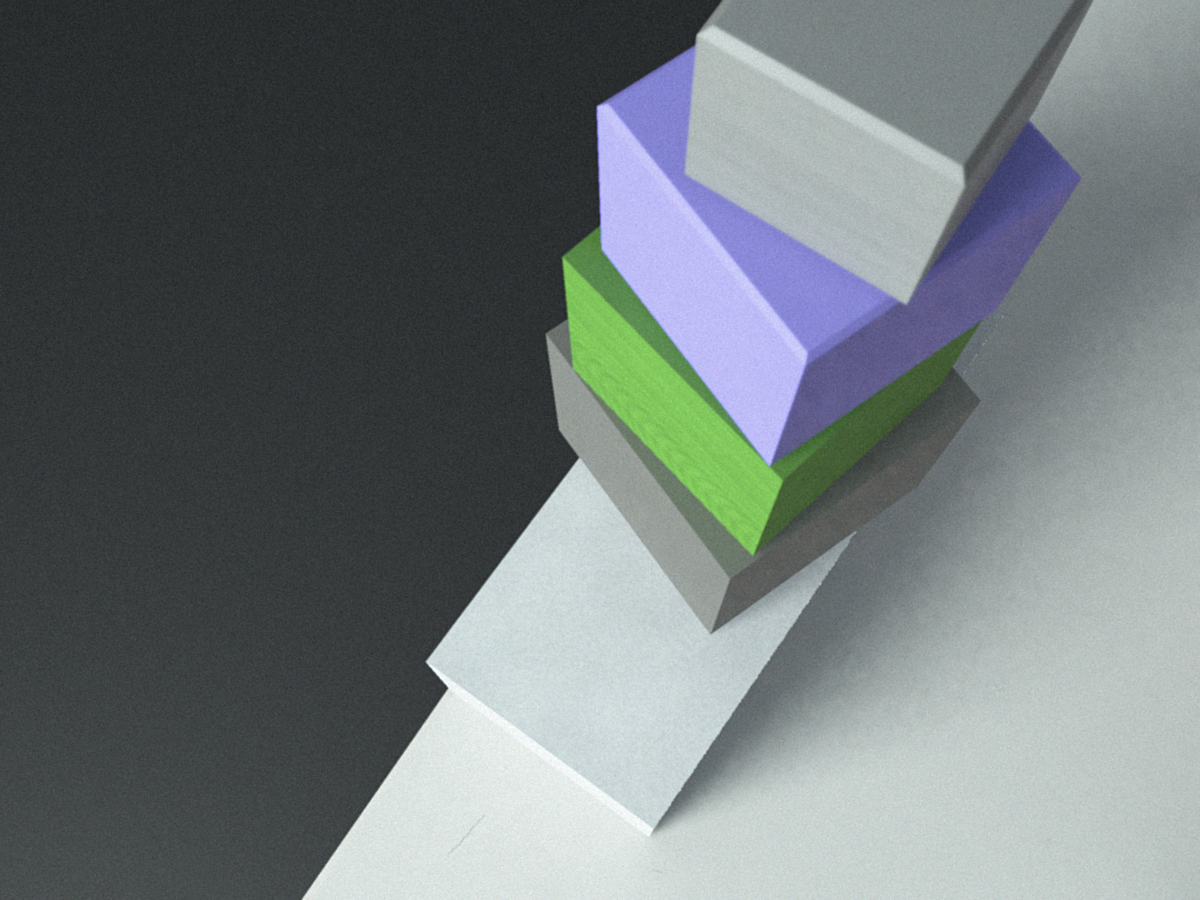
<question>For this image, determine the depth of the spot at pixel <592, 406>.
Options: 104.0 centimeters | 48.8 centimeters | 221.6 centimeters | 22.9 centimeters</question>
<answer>22.9 centimeters</answer>
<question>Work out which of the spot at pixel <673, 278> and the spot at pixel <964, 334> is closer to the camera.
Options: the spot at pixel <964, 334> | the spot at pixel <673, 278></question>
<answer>the spot at pixel <673, 278></answer>
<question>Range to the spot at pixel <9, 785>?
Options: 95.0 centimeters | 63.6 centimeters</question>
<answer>95.0 centimeters</answer>
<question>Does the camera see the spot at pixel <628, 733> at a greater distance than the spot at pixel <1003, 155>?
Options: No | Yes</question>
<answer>Yes</answer>
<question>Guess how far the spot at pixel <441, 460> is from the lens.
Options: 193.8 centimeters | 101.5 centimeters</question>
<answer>101.5 centimeters</answer>
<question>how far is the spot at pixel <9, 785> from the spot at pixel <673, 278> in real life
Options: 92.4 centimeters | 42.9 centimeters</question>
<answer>92.4 centimeters</answer>
